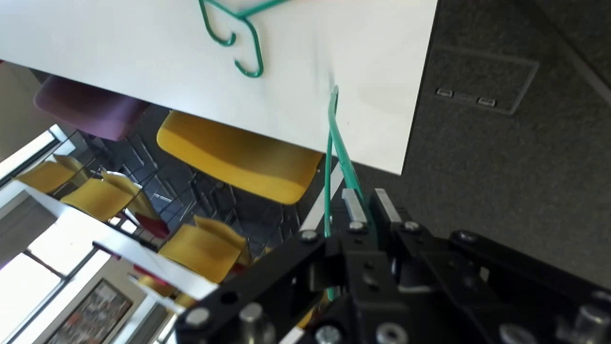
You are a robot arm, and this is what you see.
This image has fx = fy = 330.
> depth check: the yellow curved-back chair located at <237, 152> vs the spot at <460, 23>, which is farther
spot at <460, 23>
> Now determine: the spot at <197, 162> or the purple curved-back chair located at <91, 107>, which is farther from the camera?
purple curved-back chair located at <91, 107>
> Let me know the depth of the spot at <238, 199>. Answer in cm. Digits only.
275.7
